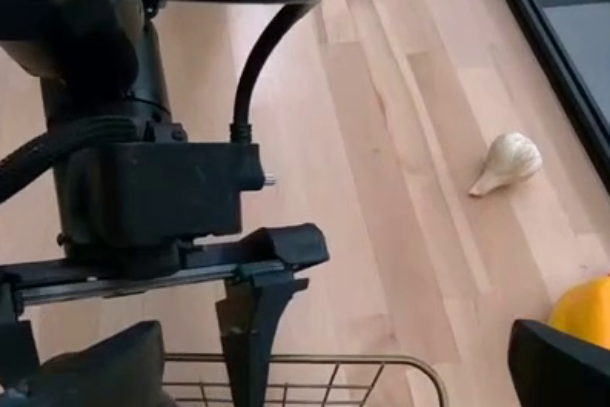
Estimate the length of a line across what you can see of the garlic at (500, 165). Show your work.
Physical size: about 3.9 cm
Opposite edges: (490, 145), (509, 182)
Size in pixels = sqrt((509 - 490)^2 + (182 - 145)^2) = 42 px
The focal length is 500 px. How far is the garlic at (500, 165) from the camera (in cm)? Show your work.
Distance from the camera = focal length * physical size / size in pixels = 500 * 3.9 / 42 = 46.4 cm
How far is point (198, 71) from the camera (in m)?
0.533
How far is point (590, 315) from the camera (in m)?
0.351
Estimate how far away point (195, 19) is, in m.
0.572
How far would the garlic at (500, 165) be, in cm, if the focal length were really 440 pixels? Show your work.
Distance from the camera = focal length * physical size / size in pixels = 440 * 3.9 / 42 = 40.9 cm
